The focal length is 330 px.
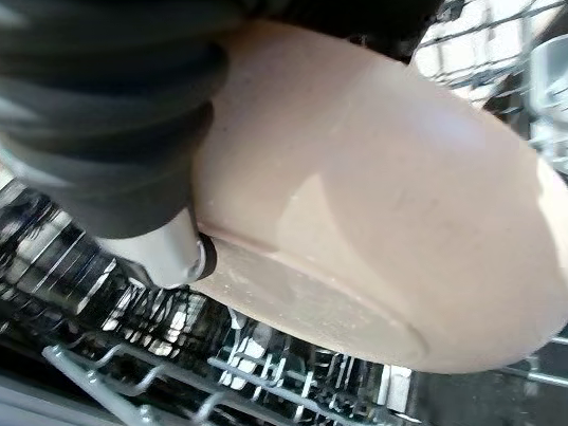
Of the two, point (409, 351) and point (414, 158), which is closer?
point (414, 158)

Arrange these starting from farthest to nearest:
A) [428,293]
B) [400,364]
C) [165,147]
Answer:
[400,364] → [428,293] → [165,147]

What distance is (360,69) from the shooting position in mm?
68

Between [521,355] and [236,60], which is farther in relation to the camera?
[521,355]

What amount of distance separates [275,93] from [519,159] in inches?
2.18

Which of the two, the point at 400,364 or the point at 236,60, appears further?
the point at 400,364

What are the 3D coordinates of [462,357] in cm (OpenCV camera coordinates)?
(5.1, 4.1, 9.8)

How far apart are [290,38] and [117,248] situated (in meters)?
0.061

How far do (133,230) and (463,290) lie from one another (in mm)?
81

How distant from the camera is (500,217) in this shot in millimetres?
78

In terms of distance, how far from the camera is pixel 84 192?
0.200 feet

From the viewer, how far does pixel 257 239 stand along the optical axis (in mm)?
81

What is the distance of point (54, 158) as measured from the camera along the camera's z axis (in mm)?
55

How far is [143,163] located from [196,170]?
0.020m

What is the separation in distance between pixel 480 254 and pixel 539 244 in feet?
0.046

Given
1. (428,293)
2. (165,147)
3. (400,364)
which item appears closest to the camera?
(165,147)

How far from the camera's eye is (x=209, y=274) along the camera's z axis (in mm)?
109

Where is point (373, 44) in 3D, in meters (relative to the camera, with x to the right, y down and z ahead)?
(0.023, -0.042, 0.086)

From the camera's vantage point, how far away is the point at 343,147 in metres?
0.074

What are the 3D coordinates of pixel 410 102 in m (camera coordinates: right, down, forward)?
(0.026, -0.023, 0.070)

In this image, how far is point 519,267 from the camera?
0.082 meters

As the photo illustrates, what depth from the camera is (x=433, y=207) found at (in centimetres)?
7.7
